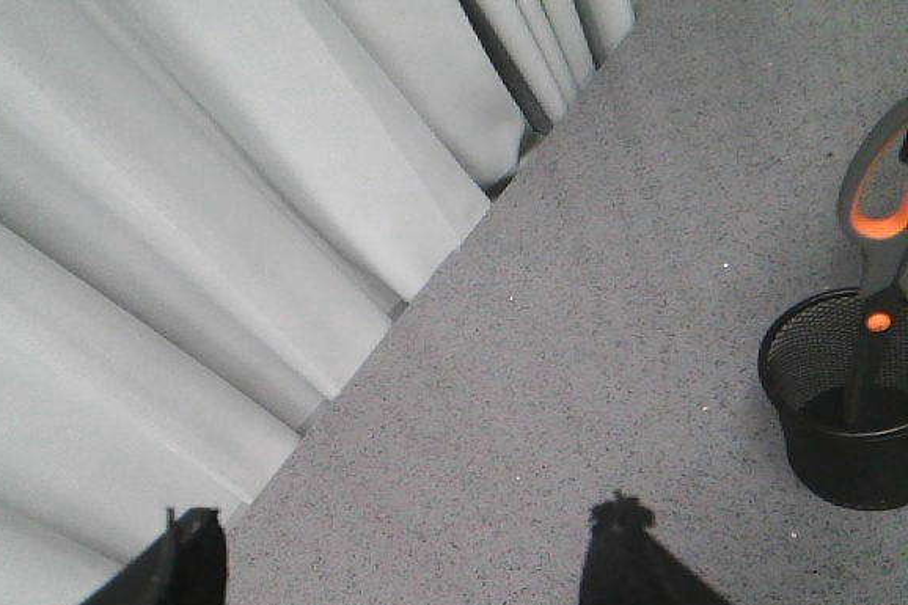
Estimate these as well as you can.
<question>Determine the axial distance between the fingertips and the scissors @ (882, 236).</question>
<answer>Estimated 234 mm.</answer>
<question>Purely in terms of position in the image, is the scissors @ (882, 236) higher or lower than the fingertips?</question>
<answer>The scissors @ (882, 236) is higher in the image.</answer>
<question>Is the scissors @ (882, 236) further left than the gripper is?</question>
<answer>no</answer>
